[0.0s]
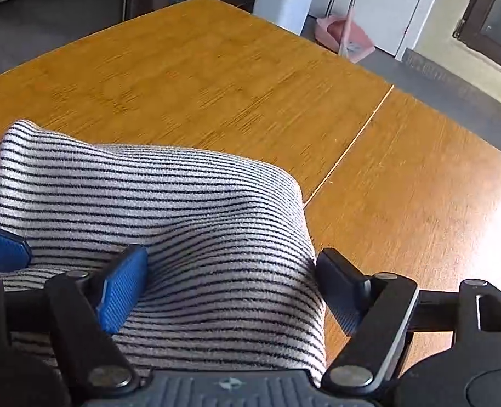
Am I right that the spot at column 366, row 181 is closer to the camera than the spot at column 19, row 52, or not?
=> yes
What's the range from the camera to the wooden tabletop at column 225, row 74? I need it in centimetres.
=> 36.0
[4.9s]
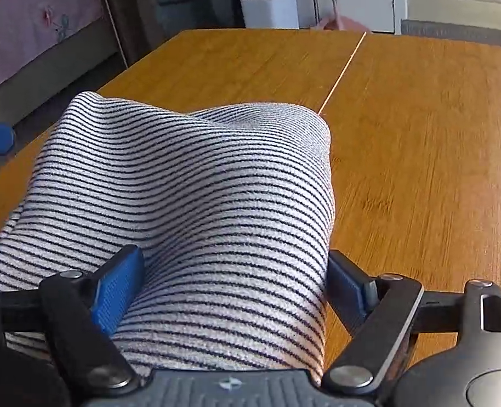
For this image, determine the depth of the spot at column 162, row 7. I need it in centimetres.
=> 149.7
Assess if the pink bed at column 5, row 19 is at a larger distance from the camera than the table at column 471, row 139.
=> yes
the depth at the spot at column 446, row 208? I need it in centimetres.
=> 23.9
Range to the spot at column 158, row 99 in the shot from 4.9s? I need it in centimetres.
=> 39.8
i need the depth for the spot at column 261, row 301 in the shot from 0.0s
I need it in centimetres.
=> 11.4
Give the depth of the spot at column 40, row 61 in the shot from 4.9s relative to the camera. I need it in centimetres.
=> 151.4
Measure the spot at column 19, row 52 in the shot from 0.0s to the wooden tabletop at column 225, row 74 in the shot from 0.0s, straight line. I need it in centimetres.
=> 116.4
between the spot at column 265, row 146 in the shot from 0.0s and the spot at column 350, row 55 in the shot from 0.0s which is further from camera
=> spot at column 350, row 55 in the shot from 0.0s
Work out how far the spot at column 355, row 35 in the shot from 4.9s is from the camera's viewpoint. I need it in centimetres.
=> 45.7
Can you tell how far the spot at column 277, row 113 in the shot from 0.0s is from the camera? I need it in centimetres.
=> 34.0
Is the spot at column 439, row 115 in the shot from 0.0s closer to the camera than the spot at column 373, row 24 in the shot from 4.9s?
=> yes
